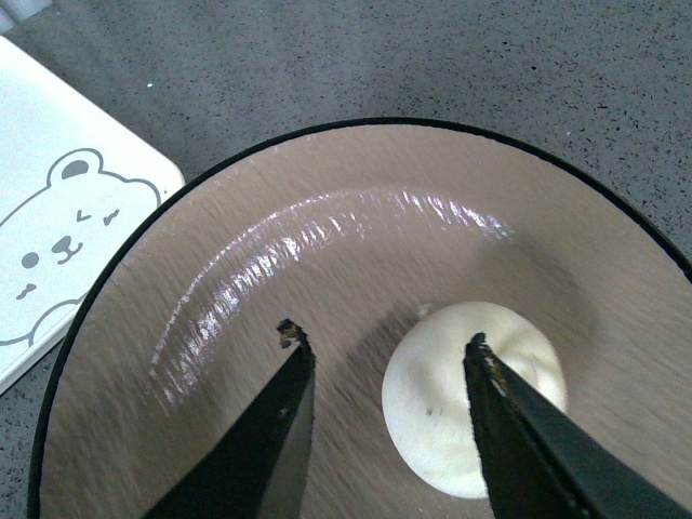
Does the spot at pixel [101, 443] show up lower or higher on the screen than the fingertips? lower
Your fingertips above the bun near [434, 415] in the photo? yes
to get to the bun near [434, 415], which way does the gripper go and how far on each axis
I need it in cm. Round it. right 2 centimeters, down 3 centimeters, forward 1 centimeter
